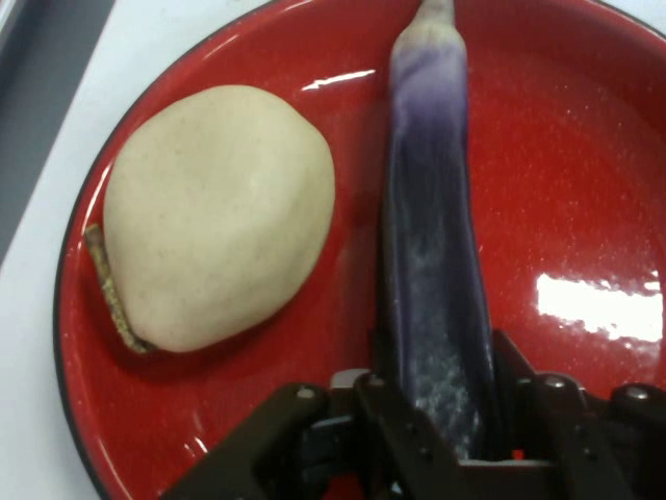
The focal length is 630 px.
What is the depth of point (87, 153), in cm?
27.3
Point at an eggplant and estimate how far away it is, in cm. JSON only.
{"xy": [433, 251], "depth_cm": 18.8}
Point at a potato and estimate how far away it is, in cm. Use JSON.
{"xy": [213, 215], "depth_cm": 18.3}
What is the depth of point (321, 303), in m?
0.23
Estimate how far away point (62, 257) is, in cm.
21.5
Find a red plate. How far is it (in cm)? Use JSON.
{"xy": [582, 186], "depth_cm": 24.0}
